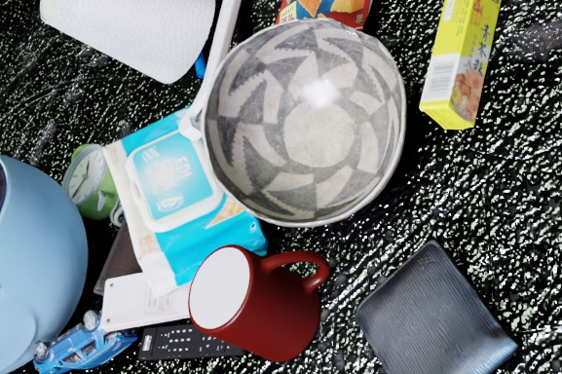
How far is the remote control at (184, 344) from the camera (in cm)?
81.5
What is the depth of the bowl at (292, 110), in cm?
76.9
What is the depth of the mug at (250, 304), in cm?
72.4
